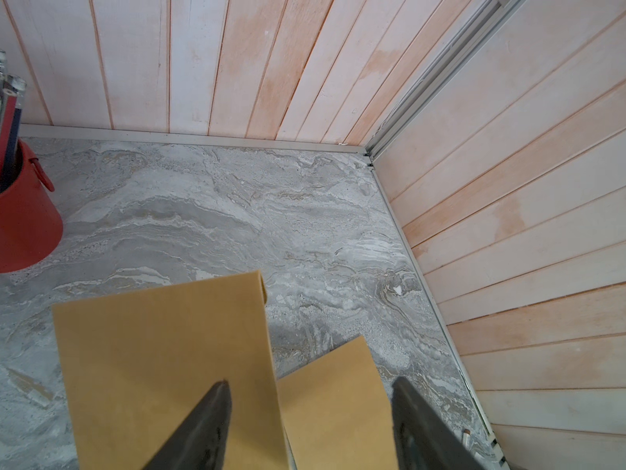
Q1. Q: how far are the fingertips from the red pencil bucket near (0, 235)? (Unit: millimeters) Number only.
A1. 302

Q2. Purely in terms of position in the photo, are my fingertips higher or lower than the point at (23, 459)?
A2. higher

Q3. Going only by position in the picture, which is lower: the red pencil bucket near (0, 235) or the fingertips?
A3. the fingertips

